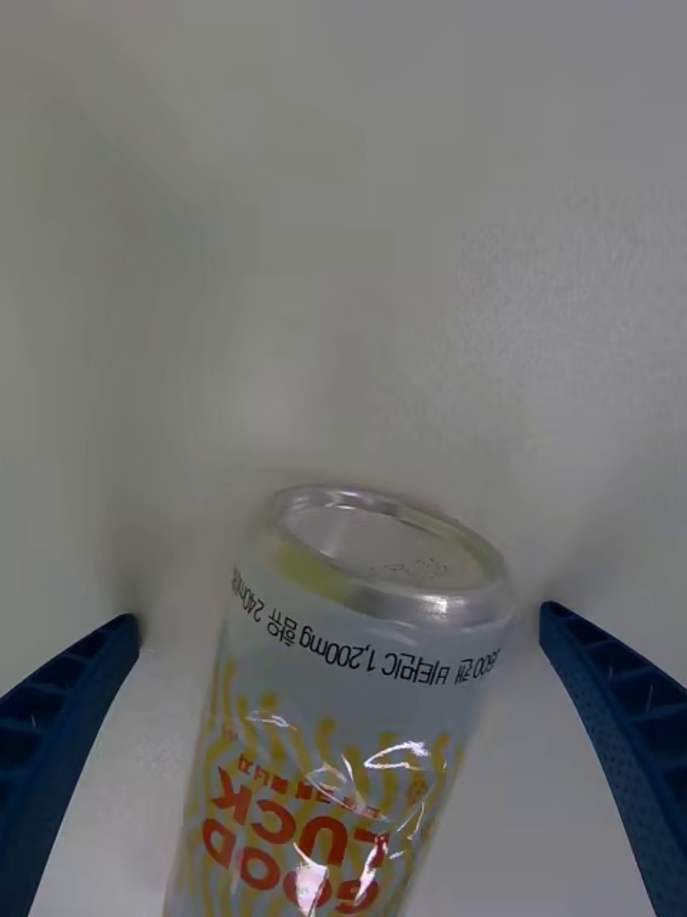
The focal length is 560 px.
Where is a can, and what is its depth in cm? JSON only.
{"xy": [351, 669], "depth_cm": 8.6}
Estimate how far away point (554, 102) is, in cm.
10.9
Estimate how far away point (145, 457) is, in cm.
12.7
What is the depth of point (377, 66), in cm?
10.8
